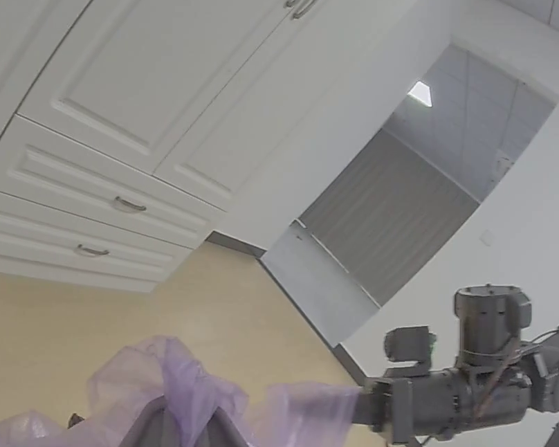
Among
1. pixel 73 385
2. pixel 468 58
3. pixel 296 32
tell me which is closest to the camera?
pixel 73 385

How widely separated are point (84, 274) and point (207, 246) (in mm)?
1266

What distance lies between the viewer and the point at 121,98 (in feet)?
2.229

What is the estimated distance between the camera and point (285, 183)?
8.215 feet

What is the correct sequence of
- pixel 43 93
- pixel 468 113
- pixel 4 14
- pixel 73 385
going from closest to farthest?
pixel 4 14 → pixel 43 93 → pixel 73 385 → pixel 468 113

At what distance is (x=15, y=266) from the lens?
2.538 feet

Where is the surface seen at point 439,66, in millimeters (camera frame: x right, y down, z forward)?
(1916, -1766, 3945)

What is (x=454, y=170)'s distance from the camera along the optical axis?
19.526ft

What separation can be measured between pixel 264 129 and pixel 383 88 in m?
1.767

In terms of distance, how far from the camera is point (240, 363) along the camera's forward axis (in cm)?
143.4

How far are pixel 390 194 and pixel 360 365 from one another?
4302 millimetres

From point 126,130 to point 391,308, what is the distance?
7.085ft

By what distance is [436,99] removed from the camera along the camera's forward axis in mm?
4705

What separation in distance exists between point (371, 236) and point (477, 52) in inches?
137.61

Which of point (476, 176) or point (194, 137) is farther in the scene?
point (476, 176)

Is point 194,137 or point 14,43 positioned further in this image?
point 194,137

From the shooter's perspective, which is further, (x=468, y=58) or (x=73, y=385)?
(x=468, y=58)

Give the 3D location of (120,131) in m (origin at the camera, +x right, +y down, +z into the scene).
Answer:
(-0.347, -0.210, 0.733)

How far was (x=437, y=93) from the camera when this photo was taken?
4.559m

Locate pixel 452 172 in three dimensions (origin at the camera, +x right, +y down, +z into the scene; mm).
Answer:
(2986, -838, 6071)

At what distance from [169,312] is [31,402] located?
73.8cm

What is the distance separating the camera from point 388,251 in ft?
18.290

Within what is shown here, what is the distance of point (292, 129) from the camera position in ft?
3.778
